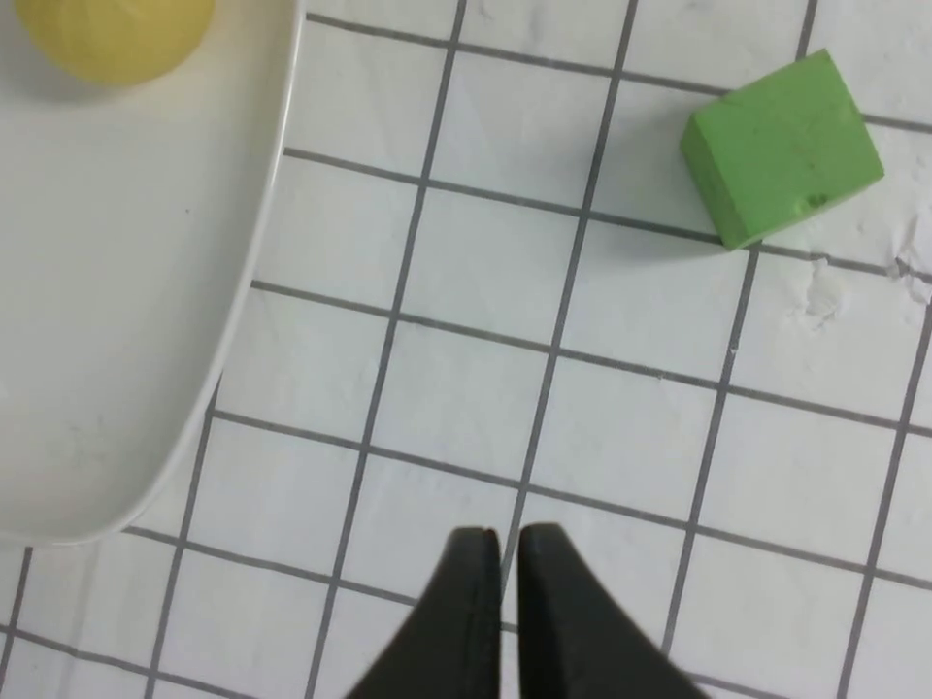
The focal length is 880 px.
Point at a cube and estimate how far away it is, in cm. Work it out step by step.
Position in the image: (779, 149)
Edge pixels: (747, 85), (808, 214)
Size in the image = sqrt((808 - 747)^2 + (214 - 85)^2) = 143 px
True size: about 3.4 cm
Distance from the camera = focal length * true size / size in the image = 880 * 3.4 / 143 = 20.9 cm
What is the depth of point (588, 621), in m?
0.089
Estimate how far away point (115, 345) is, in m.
0.264
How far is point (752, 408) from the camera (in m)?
0.246
